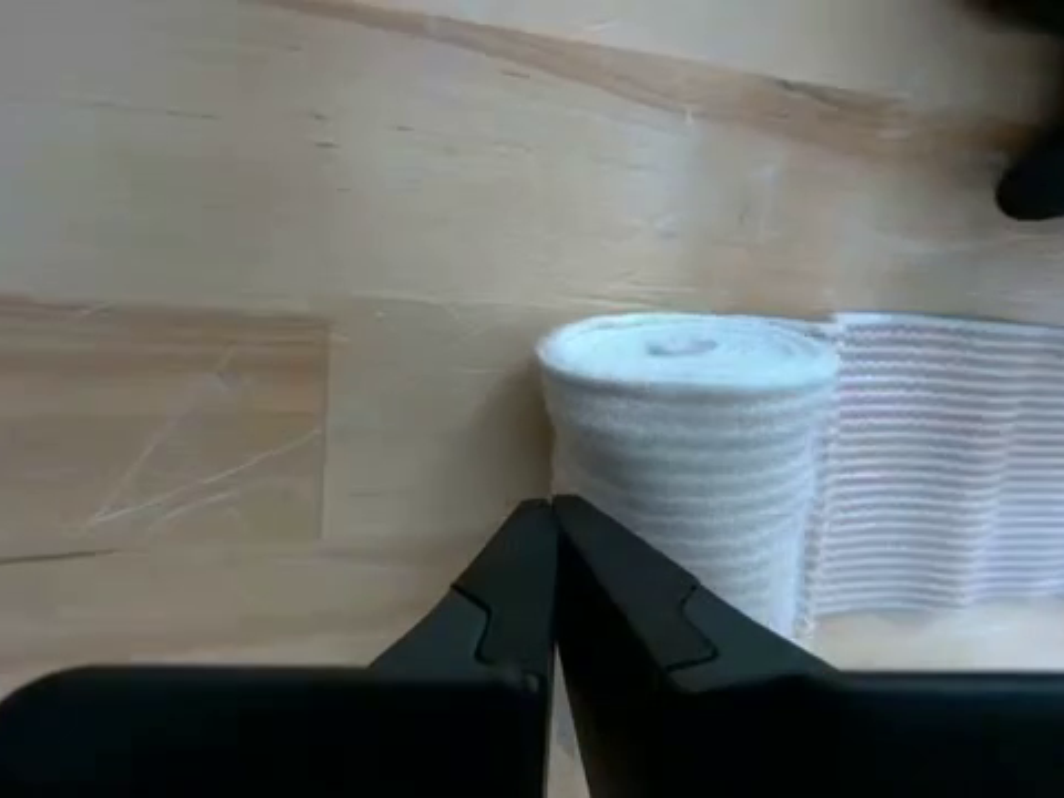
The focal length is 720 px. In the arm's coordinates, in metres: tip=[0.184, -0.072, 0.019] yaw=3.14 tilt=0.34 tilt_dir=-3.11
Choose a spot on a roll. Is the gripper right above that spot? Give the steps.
Roll: pixel (686, 395)
Going straight down, the gripper lands at: (491, 456)
Error right in the image: about 0.022 m
Error up in the image: about 0.018 m
Image right, in the arm's axes = (cos(yaw), sin(yaw)) = (cos(3.14), sin(3.14)) = (-1.000, 0.002)
Image up, in the arm's axes = (-sin(yaw), cos(yaw)) = (-0.002, -1.000)
Move = error right * image right + error up * image up = 0.022 * (-1.000, 0.002) + 0.018 * (-0.002, -1.000) = (-0.022, -0.018) m
New position = tip + move = (0.184, -0.072) + (-0.022, -0.018) = (0.162, -0.090) m
Length of the move = sqrt((-0.022)^2 + (-0.018)^2) = 0.028 m
Lined up (within 0.02 m)? 0.028 >= 0.02, so no
